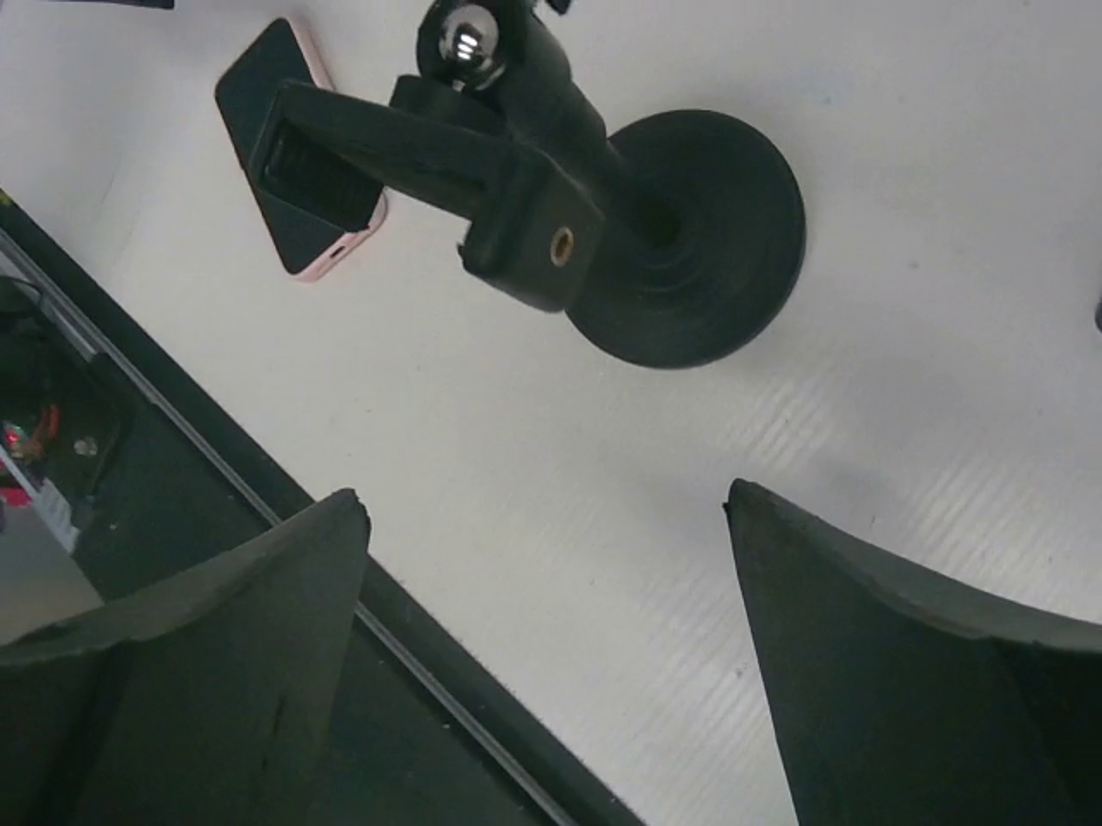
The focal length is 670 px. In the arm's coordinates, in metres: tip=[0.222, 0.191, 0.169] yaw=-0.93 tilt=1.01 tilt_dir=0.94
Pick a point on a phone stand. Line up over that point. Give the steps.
Phone stand: at (656, 231)
Going straight down, the gripper lands at: (701, 482)
Error right in the picture ≈ -0.007 m
Error up in the picture ≈ 0.099 m
Picture right, in the arm's axes = (cos(yaw), sin(yaw)) = (cos(-0.93), sin(-0.93)) = (0.598, -0.802)
Picture up, in the arm's axes = (-sin(yaw), cos(yaw)) = (0.802, 0.598)
Move = error right × picture right + error up × picture up = -0.007 × (0.598, -0.802) + 0.099 × (0.802, 0.598) = (0.075, 0.065) m
Goal = tip + move = (0.222, 0.191) + (0.075, 0.065) = (0.297, 0.256) m
Distance to move = √(0.075² + 0.065²) = 0.099 m
Lined up before moving (within 0.02 m)? 0.099 ≥ 0.02, so no
